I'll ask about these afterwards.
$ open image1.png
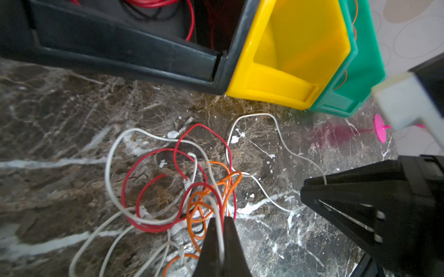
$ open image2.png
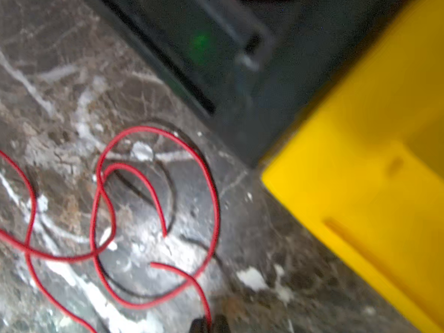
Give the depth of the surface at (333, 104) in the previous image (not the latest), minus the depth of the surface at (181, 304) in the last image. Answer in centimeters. 10.6 cm
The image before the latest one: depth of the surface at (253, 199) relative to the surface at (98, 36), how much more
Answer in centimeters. 8.4 cm
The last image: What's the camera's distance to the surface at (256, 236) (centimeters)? 9.3 cm
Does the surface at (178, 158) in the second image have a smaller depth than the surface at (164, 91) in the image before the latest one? yes
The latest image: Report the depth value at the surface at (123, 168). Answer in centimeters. 10.3 cm
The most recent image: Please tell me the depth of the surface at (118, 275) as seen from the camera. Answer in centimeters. 10.6 cm
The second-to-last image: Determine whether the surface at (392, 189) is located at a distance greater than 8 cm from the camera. yes
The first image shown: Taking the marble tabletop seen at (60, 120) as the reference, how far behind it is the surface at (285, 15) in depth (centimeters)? 10.8 cm
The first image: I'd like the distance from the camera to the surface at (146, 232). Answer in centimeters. 10.8 cm
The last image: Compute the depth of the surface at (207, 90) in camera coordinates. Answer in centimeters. 5.8 cm
